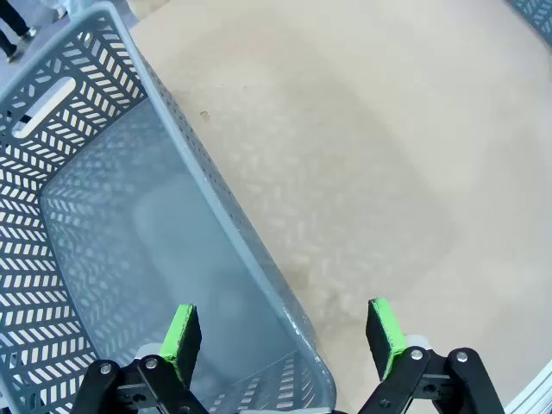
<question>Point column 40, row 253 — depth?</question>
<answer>From the viewpoint of this photo, point column 40, row 253 is 25.8 centimetres away.</answer>
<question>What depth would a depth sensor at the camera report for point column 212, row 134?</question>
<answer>The estimated depth of point column 212, row 134 from the camera is 27.7 centimetres.</answer>
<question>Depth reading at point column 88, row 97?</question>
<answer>The camera's distance to point column 88, row 97 comes out to 24.2 centimetres.</answer>
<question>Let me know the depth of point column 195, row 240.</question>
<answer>Point column 195, row 240 appears at a camera distance of 25.8 centimetres.</answer>
